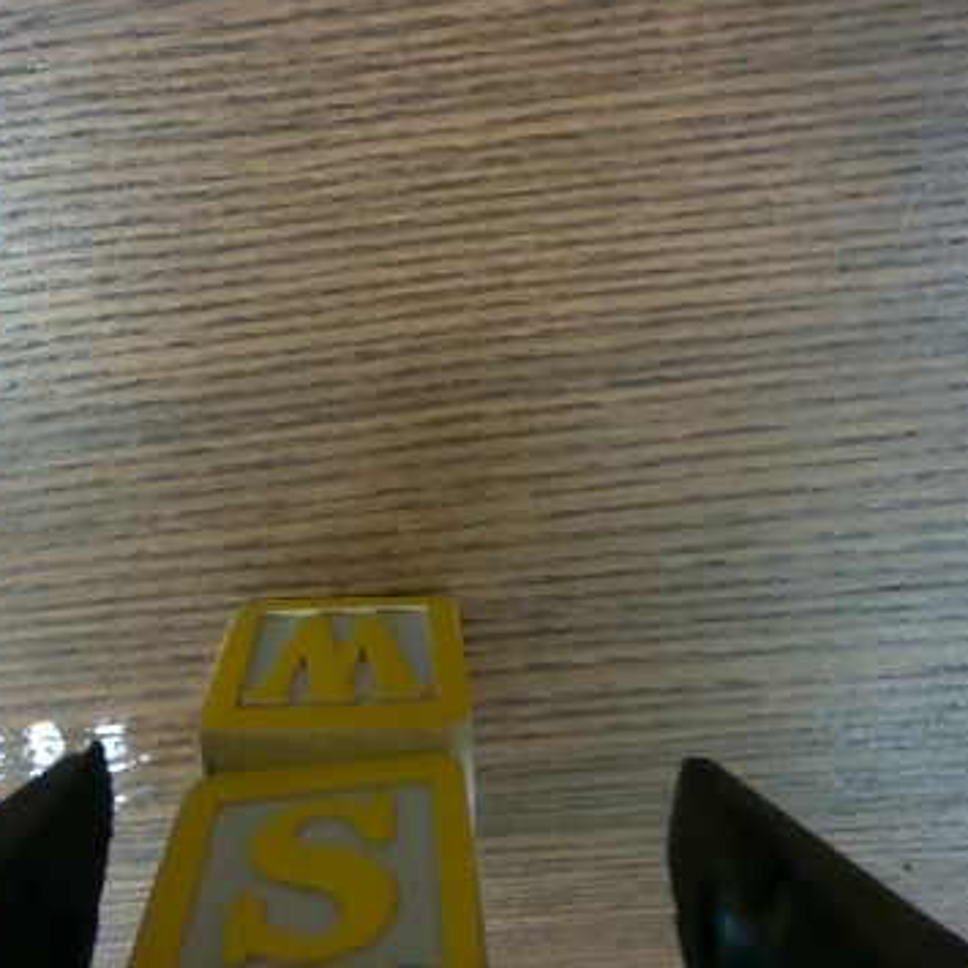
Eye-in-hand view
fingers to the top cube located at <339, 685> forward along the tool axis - 1.2 centimetres
